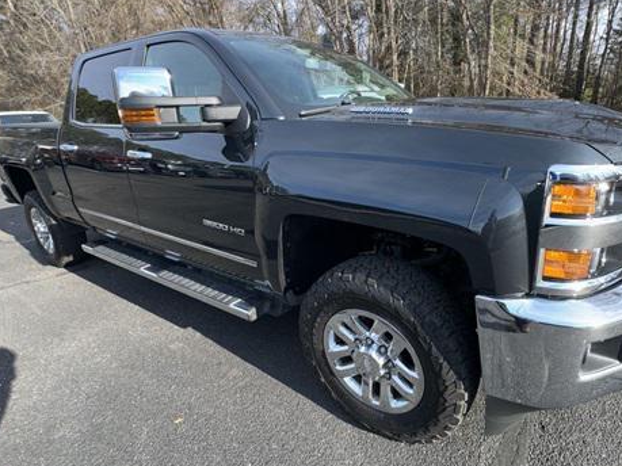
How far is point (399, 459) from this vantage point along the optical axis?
6.58 ft

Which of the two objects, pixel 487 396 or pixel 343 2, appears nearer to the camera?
pixel 487 396

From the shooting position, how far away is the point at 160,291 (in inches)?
161

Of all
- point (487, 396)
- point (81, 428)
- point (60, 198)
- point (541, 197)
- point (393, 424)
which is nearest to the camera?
point (541, 197)

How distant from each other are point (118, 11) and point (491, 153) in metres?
17.0

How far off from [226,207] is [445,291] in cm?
128

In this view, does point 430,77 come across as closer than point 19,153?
No

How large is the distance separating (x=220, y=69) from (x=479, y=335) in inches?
77.0

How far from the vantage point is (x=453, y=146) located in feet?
5.35

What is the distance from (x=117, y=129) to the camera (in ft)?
10.6

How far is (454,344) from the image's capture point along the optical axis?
5.75ft

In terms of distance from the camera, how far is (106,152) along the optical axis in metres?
3.31

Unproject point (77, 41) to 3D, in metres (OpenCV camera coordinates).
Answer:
(-9.25, -7.72, 18.30)

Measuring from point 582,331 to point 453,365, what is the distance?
1.74ft

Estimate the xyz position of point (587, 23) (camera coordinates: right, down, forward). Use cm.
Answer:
(1510, -1144, 2187)

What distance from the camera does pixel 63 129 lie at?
3876mm

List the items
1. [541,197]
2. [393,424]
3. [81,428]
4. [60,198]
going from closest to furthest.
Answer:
[541,197] < [393,424] < [81,428] < [60,198]

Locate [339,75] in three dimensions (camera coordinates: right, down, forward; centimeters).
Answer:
(20, -108, 292)

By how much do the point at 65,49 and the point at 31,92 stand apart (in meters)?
4.66

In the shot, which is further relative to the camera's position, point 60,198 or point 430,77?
point 430,77

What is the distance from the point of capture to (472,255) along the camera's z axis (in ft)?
5.14

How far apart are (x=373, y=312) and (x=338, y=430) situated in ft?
2.38

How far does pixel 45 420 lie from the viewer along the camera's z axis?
2.57m
